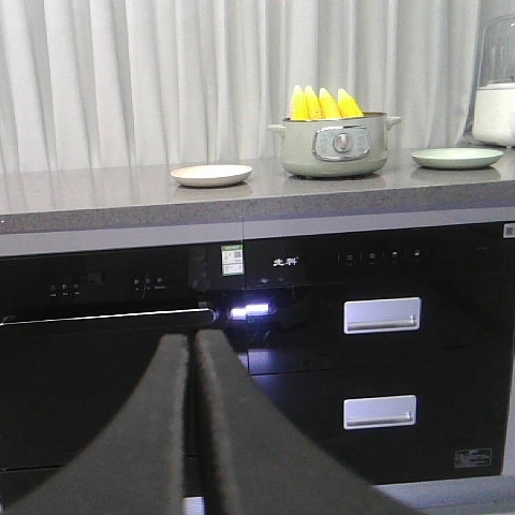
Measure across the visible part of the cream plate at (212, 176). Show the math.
Actual size ≈ 17.3 cm
Opposite edges: (172, 176), (248, 176)
Size in pixels = 248 − 172 = 76 px
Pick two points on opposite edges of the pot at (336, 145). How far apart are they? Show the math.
Actual size ≈ 22.7 cm
Opposite edges: (281, 150), (386, 141)
Size in pixels = √((386 − 281)² + (150 − 141)²) = 105 px
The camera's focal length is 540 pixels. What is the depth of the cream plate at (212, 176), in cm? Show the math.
Depth = focal length × actual size ÷ size in pixels = 540 × 17.3 ÷ 76 = 122.9 cm
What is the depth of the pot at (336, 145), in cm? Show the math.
Depth = focal length × actual size ÷ size in pixels = 540 × 22.7 ÷ 105 = 116.7 cm
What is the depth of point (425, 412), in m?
1.224
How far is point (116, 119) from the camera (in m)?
1.641
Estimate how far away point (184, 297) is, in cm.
112.8
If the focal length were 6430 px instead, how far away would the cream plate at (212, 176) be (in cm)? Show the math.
Depth = focal length × actual size ÷ size in pixels = 6430 × 17.3 ÷ 76 = 1463.7 cm
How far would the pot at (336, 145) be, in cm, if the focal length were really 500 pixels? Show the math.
Depth = focal length × actual size ÷ size in pixels = 500 × 22.7 ÷ 105 = 108.1 cm
